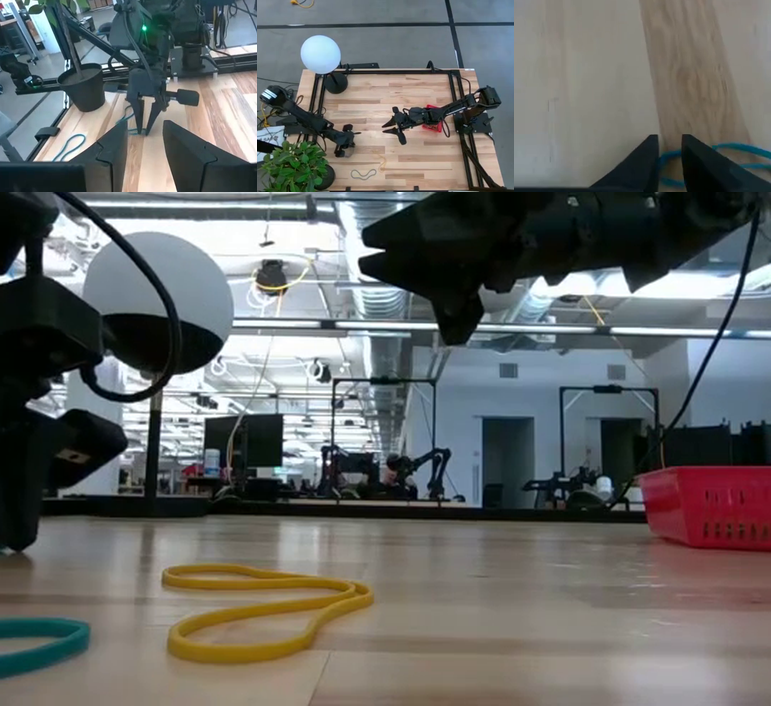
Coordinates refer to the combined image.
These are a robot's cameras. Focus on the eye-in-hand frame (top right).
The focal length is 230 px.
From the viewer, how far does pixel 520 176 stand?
0.101 m

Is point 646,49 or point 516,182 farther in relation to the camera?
point 646,49

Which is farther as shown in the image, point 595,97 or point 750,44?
point 750,44

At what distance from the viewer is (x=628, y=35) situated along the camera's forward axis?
130 millimetres

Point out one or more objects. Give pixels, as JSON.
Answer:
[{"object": "thin bluish rubber band", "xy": [756, 150]}]

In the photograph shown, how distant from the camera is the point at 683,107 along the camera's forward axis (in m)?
0.120

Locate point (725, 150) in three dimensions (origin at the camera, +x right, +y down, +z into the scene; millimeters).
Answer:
(43, 28, 115)

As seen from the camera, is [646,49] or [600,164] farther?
[646,49]

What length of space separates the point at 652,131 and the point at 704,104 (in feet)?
0.105

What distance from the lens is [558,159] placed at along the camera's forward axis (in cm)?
10.5

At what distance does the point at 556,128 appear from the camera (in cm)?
10.9

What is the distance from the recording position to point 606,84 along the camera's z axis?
119 millimetres

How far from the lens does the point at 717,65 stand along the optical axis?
13.0 centimetres

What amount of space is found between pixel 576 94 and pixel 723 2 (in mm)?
106

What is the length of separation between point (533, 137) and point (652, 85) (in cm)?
6.3

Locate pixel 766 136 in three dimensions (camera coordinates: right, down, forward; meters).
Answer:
(0.067, 0.022, 0.120)

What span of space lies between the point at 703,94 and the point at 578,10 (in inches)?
3.30

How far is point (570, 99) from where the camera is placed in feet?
0.375
